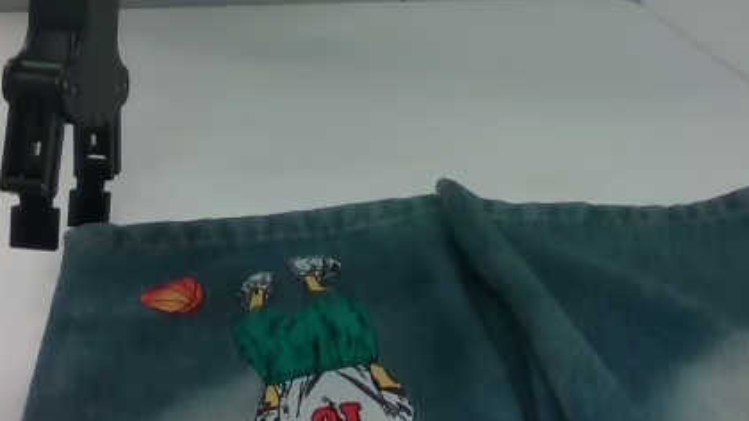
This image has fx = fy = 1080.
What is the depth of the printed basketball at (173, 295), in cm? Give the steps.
True span: about 2.7 cm
Opposite edges: (141, 295), (204, 295)
Span in the image = 204 - 141 = 63 px
Distance from the camera = focal length * true span / span in the image = 1080 * 2.7 / 63 = 46.3 cm
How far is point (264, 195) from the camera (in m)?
0.562
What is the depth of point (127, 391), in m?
0.416
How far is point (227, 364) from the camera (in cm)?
43.4
